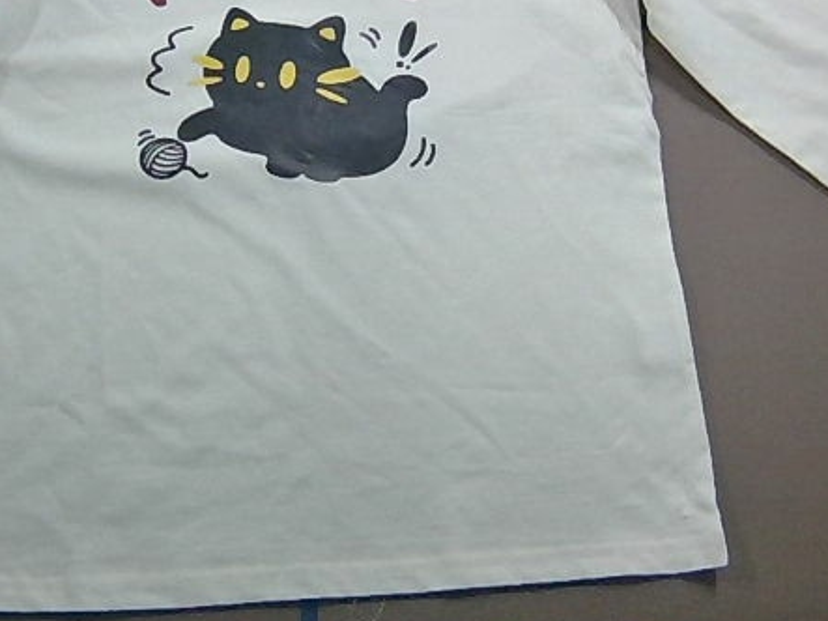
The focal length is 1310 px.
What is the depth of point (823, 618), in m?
0.765
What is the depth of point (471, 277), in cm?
83.5
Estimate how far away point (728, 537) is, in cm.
78.1
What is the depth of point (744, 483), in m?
0.793
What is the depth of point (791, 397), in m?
0.812
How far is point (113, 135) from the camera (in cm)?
86.1
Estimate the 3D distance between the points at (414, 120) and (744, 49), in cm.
23.6
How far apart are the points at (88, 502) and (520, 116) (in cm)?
36.8
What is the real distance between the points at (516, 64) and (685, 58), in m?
0.113
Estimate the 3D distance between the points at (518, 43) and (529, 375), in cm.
22.6
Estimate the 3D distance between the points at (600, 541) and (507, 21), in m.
0.347
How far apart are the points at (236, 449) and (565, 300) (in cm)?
22.6
